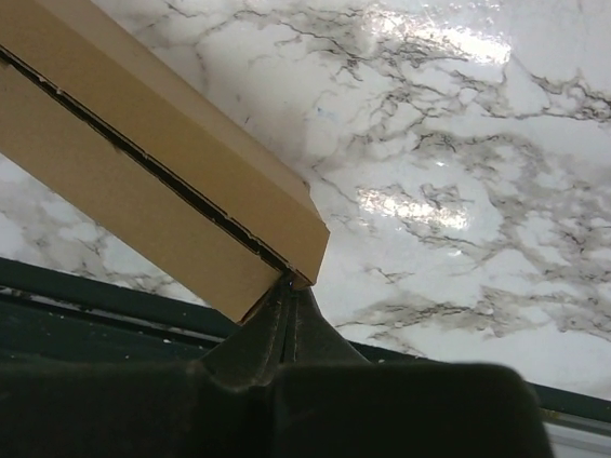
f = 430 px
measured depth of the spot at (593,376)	13in
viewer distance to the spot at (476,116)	10in
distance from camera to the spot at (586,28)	9in
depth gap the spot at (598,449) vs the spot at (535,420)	13in
